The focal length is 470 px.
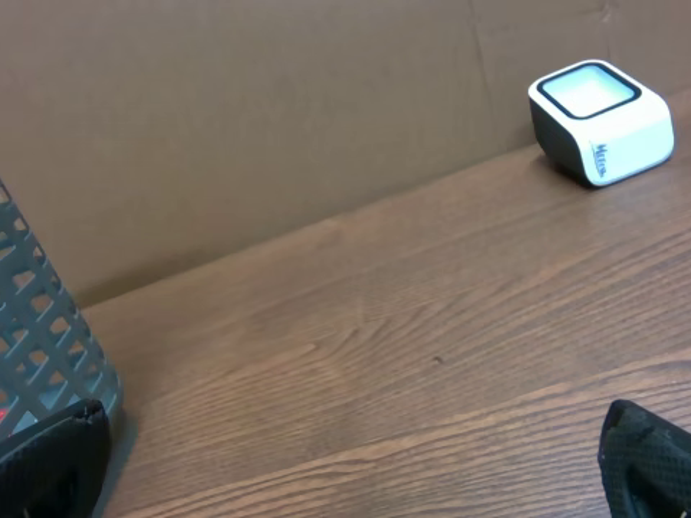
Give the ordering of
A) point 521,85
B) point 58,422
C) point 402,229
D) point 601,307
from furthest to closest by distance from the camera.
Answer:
1. point 521,85
2. point 402,229
3. point 601,307
4. point 58,422

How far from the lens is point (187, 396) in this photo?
41.5 cm

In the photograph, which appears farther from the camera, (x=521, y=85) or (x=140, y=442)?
(x=521, y=85)

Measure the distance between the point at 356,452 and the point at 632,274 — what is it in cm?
23.8

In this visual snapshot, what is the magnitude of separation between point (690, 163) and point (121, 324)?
2.142ft

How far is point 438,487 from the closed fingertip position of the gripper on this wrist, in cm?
19.6

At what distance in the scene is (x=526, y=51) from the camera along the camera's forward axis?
554mm

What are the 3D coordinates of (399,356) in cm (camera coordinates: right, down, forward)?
(4.2, 7.5, 36.1)

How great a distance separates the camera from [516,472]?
9.84 inches

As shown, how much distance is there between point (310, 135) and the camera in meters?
0.602

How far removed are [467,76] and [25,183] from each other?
59.8 centimetres

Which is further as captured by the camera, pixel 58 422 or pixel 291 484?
pixel 291 484

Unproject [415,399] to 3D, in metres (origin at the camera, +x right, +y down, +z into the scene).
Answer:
(0.048, 0.096, 0.319)

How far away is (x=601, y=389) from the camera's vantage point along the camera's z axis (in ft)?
0.895

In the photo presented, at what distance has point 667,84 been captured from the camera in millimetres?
571

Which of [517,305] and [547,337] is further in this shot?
[517,305]

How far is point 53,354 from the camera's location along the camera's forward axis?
315mm

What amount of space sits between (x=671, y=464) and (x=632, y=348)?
10.09 inches

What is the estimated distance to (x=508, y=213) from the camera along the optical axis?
1.564ft

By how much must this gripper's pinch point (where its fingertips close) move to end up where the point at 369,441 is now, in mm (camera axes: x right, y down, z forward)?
(16, 84, 208)

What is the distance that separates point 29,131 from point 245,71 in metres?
0.294

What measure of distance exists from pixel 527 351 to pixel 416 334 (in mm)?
88

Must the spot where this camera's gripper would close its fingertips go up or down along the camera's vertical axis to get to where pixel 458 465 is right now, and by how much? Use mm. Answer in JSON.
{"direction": "down", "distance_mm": 84}

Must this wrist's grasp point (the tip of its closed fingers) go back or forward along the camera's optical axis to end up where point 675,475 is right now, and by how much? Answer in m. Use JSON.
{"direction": "back", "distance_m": 0.028}

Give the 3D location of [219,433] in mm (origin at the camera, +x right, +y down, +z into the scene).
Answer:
(-97, 135, 361)

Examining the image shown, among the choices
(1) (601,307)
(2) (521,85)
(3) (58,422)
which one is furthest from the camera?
(2) (521,85)

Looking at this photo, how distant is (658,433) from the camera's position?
0.245 feet
